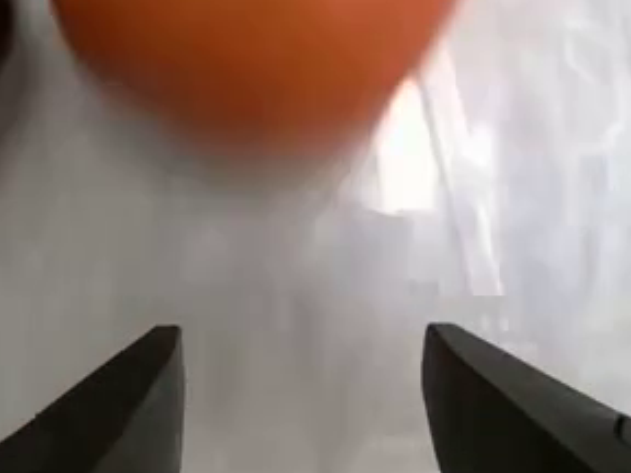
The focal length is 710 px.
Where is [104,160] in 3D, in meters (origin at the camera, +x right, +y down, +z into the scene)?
(-0.050, -0.018, 0.163)

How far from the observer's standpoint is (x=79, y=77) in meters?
0.164

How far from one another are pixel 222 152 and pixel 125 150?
0.075ft

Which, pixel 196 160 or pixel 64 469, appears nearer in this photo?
pixel 64 469

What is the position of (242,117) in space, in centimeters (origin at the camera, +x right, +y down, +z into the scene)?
(-1.3, -2.0, 11.9)

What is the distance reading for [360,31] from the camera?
0.111m

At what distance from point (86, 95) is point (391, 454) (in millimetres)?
109

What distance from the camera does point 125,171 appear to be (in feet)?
0.536

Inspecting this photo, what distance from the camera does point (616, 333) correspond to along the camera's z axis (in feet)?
0.546

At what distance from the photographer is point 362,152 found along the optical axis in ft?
0.544

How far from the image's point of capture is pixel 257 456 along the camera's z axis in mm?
162

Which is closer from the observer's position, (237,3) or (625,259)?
(237,3)

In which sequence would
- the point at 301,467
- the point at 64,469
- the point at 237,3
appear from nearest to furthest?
the point at 64,469, the point at 237,3, the point at 301,467

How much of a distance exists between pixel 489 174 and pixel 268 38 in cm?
7.7

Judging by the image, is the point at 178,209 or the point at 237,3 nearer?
the point at 237,3

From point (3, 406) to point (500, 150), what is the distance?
0.425 feet

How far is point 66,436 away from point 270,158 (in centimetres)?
10.5

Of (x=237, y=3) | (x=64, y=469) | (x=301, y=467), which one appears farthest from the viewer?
(x=301, y=467)

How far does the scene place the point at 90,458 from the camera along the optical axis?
6.4 cm

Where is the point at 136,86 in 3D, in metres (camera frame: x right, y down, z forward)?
(-0.031, -0.026, 0.119)

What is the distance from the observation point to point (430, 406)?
0.103m

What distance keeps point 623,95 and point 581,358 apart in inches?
2.36

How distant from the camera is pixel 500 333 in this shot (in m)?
0.165
